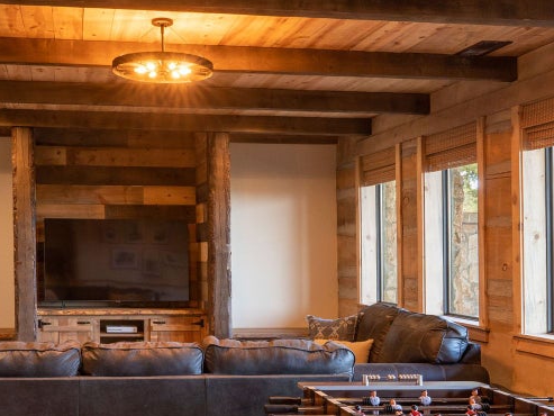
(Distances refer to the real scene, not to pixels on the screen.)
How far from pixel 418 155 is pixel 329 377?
3464 millimetres

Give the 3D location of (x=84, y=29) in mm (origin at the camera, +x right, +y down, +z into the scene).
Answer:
(-1150, -1068, 4285)

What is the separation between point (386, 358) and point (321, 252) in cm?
316

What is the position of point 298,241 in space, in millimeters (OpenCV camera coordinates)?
(221, 378, 8301)

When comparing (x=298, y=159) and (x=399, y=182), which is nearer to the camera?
(x=399, y=182)

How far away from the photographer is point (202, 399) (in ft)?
10.8

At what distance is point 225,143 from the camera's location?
7.11 meters

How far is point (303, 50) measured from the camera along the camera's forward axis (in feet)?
16.3

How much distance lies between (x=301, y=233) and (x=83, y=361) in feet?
17.1

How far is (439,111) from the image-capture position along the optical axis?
630 centimetres

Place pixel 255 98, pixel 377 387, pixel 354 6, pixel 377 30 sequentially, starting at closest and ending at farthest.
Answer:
pixel 377 387 → pixel 354 6 → pixel 377 30 → pixel 255 98

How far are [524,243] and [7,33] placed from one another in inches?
142

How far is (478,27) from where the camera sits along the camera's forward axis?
4.70m

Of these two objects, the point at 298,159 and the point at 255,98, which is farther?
the point at 298,159

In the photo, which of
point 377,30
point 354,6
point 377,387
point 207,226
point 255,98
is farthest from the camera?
point 207,226

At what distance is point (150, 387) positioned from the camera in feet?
10.6

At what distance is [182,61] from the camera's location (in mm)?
3949

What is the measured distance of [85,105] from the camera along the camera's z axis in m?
5.72

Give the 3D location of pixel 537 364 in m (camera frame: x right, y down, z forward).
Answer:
(1.66, 1.02, 4.98)

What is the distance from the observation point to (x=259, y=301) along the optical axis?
8.12 m

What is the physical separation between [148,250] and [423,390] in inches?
196

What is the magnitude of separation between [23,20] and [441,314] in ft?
13.6

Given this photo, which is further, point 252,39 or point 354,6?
point 252,39
